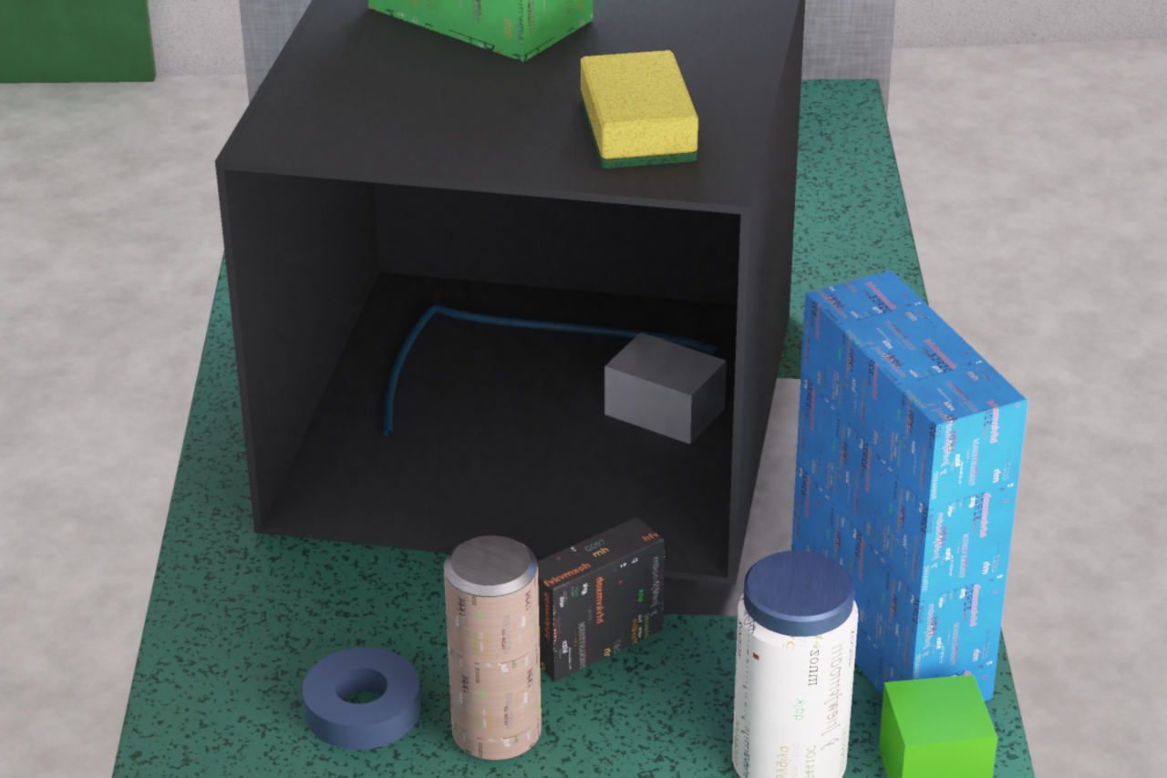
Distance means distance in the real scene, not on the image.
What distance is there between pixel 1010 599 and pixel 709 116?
155.1cm

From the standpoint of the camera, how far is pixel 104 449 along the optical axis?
3183mm

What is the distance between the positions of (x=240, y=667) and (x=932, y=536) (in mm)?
438

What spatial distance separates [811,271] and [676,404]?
25.3cm

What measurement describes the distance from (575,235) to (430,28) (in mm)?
274

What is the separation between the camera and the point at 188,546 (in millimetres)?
1607

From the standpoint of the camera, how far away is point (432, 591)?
1.567m

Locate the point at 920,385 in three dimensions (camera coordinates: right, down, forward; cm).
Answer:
(18.8, -0.2, 136.2)

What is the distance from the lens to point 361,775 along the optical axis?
1.431 metres

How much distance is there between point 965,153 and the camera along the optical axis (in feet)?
12.473

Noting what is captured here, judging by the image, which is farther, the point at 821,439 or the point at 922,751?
the point at 821,439

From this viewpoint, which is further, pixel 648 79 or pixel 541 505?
pixel 541 505

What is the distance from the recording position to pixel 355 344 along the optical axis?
1.788m

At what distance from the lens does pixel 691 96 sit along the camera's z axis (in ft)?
4.976

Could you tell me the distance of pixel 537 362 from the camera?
1.768 metres

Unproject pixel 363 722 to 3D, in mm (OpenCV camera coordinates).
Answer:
(-130, 197, 1440)

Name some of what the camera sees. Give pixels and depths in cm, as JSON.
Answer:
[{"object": "can", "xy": [493, 647], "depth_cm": 138.4}, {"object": "box", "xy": [907, 478], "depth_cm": 137.9}]

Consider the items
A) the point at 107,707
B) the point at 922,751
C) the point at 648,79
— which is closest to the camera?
the point at 922,751
